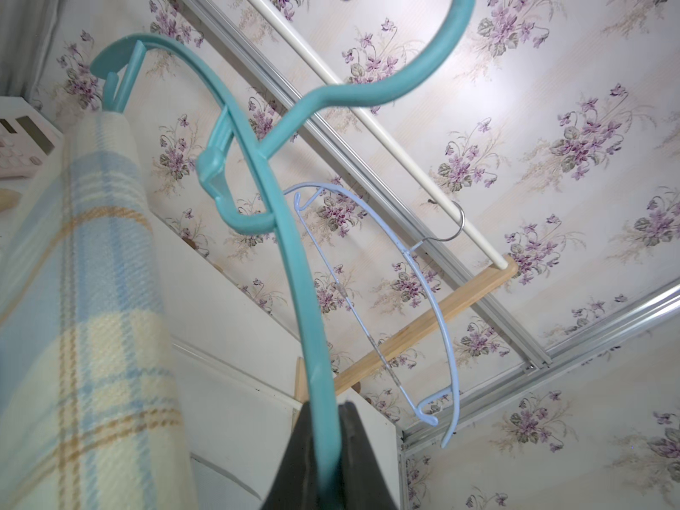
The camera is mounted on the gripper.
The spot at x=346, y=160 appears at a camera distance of 53 centimetres.
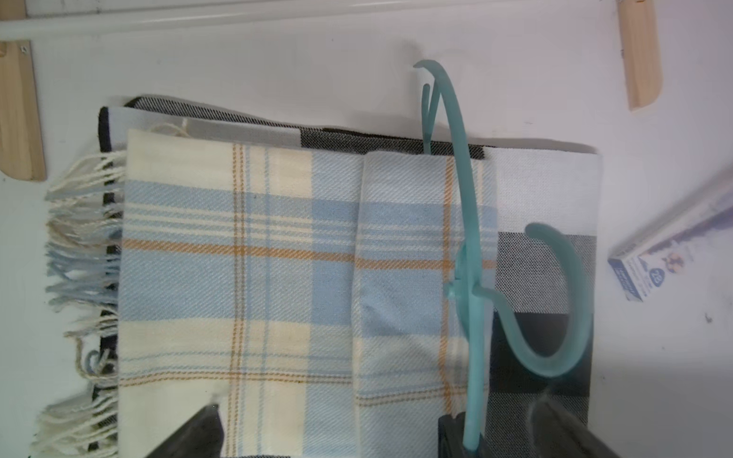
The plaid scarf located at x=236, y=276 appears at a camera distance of 27 centimetres.
